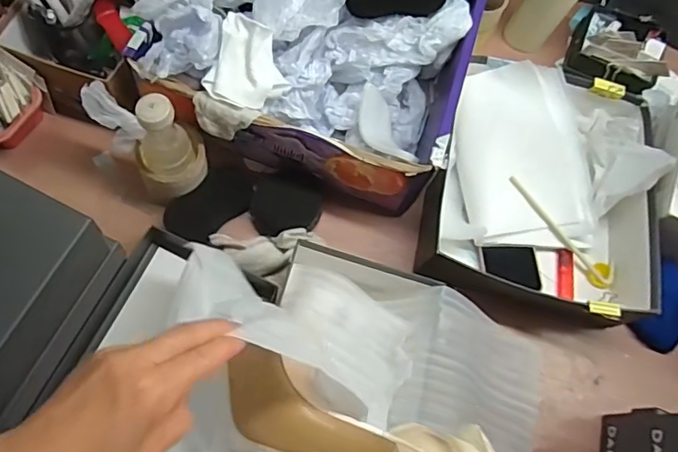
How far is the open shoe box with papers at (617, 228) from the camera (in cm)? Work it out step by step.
Edges: (556, 67), (558, 313)
Physical size: about 32.4 cm
Apparent size = sqrt((558 - 556)^2 + (313 - 67)^2) = 246 px
Focal length: about 530 px
Distance from the camera = focal length * physical size / apparent size = 530 * 32.4 / 246 = 69.8 cm
